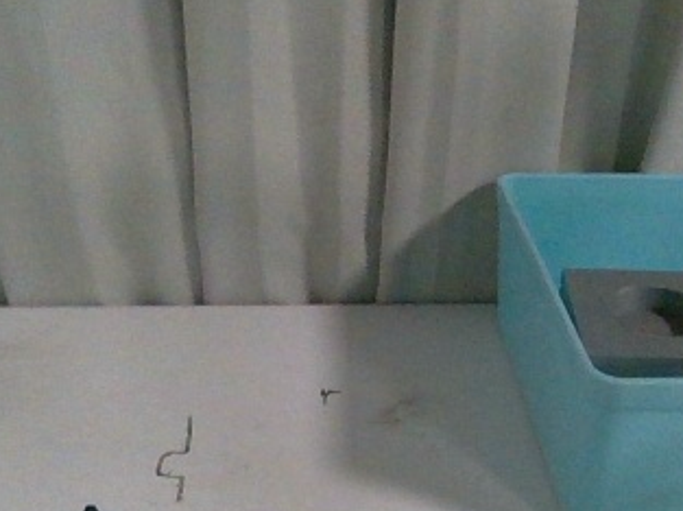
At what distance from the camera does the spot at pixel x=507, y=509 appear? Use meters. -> I'd say 0.434 m.
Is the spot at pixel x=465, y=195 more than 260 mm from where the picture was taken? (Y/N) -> Y
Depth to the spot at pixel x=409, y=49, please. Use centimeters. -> Maybe 52.3 cm.
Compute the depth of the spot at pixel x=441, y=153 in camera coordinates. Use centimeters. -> Maybe 55.7 cm.
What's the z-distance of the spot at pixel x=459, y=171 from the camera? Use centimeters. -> It's about 56.5 cm away.
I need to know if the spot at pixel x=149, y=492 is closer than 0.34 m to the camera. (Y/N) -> N
